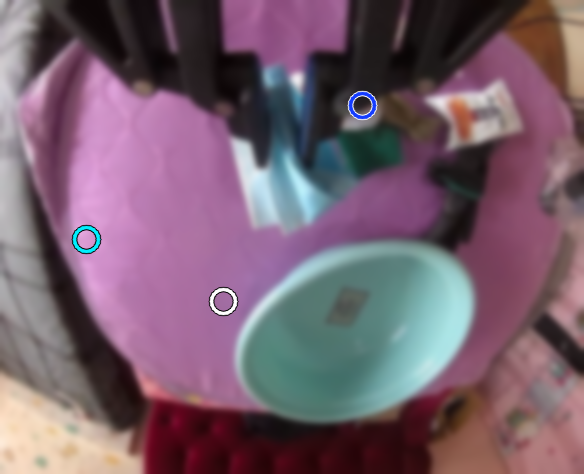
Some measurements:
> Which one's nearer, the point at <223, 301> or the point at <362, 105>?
The point at <362, 105>.
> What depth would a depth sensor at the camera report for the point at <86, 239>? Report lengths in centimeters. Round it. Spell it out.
Twenty-five centimetres.
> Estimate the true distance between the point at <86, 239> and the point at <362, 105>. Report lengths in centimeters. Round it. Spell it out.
Thirty-three centimetres.
